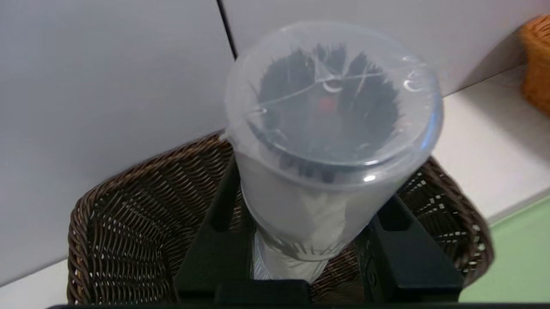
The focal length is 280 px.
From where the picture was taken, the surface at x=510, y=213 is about 29.1 centimeters away.
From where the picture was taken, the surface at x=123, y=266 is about 24.7 centimeters away.
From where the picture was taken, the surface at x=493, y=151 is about 33.6 centimeters away.
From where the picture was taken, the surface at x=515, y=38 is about 34.8 centimeters away.
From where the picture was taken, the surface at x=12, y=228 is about 25.6 centimeters away.
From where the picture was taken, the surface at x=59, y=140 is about 20.5 centimeters away.
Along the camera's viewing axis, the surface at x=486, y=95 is 38.2 centimeters out.
